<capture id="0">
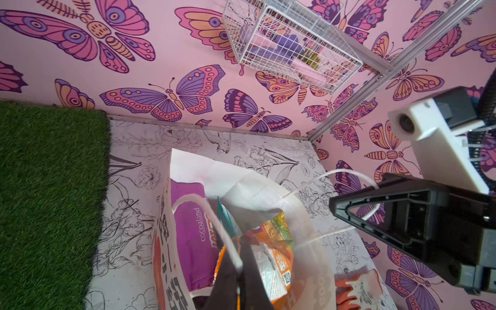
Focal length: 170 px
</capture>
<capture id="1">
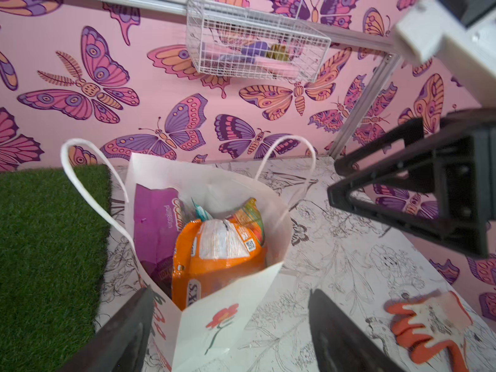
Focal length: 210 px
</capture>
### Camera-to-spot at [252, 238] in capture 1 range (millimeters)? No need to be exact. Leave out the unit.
258

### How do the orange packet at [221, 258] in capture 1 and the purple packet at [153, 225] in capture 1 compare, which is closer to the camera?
orange packet

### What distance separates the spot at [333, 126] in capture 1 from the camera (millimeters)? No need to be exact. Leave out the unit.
867

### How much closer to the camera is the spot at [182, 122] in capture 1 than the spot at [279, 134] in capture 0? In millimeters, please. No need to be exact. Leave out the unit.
221

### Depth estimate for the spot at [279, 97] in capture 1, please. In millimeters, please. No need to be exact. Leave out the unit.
680

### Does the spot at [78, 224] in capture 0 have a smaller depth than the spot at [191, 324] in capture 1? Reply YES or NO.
NO.

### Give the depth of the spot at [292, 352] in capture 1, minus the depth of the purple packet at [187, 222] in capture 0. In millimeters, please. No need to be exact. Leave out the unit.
182

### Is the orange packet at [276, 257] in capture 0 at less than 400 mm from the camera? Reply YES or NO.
YES.

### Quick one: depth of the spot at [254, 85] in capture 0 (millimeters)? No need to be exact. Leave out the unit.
562

